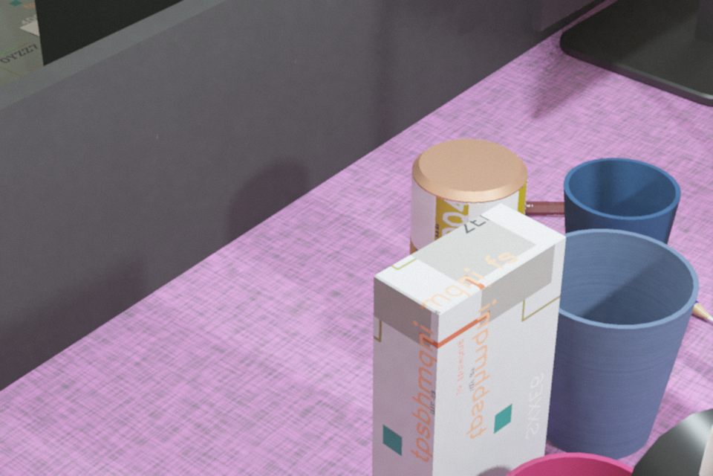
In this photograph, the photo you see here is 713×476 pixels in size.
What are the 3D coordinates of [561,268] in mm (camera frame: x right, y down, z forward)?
(96, 14, 670)

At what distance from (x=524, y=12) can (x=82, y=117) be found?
0.48m

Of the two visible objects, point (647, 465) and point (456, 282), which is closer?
point (647, 465)

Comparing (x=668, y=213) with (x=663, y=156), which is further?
(x=663, y=156)

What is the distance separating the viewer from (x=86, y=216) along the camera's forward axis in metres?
0.84

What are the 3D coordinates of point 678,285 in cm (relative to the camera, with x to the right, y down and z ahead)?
(17.4, 2.6, 77.4)

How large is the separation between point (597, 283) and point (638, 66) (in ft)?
1.30

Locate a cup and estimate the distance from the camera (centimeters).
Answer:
[613, 359], 73.5 centimeters

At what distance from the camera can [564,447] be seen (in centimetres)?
79.2

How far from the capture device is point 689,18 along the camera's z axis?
1.23 m

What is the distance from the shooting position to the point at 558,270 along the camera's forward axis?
0.67 m

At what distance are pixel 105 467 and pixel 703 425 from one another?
37.5cm

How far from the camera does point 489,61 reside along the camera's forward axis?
1.16 meters

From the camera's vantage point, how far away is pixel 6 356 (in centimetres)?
83.1

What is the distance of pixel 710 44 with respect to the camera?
1.19 m

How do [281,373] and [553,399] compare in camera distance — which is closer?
[553,399]

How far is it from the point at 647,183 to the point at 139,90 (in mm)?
309

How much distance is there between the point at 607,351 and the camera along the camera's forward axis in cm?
73.2
